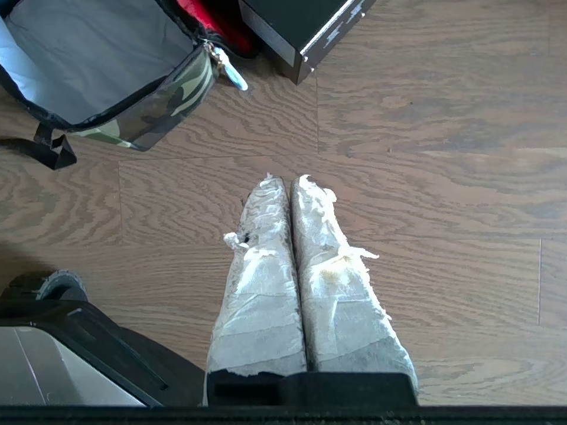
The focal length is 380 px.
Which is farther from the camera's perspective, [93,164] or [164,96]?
[93,164]

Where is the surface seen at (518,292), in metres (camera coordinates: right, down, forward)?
(0.339, 0.116, 0.576)

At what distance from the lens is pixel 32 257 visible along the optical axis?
0.562 meters

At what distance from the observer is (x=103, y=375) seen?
1.063 feet

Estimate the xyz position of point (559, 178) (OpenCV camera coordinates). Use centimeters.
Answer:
(38.6, -4.8, 56.3)

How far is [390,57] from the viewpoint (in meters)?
0.546

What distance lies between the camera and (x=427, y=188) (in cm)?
55.9

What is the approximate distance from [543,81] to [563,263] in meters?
0.260

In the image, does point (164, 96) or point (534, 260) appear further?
point (534, 260)

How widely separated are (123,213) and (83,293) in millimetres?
129

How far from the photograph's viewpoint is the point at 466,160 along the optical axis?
55.7 cm

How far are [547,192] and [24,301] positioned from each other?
0.681 metres

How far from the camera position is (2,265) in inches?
22.13

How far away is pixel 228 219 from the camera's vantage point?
0.560m

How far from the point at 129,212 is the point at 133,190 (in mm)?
34

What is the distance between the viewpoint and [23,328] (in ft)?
1.029

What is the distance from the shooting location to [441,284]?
572 mm

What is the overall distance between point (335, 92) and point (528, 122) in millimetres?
271

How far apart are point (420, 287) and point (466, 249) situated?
3.31 inches

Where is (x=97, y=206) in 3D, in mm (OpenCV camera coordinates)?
(-282, -9, 557)
